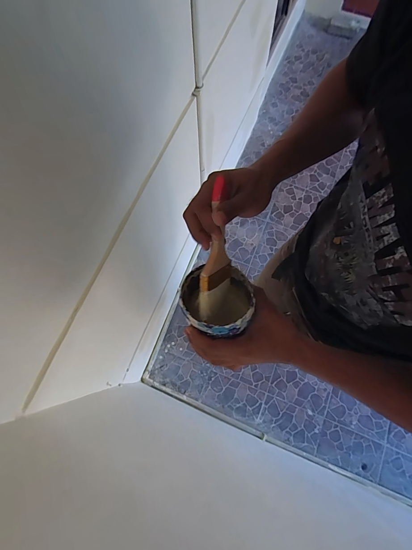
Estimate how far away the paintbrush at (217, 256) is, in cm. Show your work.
Edges: (218, 175), (207, 320)
Physical size across the line of sight ~ 19.2 cm
Apparent size = sqrt((218 - 207)**2 + (320 - 175)**2) = 145 px
Focal length ~ 280 px
Depth = focal length * physical size / apparent size = 280 * 19.2 / 145 = 37.1 cm
